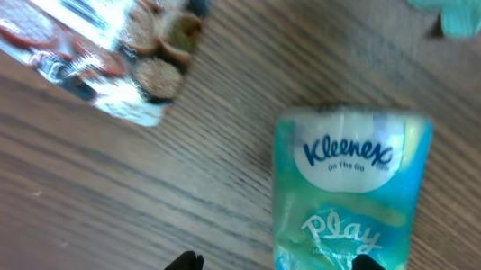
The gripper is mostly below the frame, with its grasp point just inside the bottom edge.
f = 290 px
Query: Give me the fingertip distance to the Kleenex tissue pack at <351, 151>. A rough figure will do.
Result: The gap is 5cm.
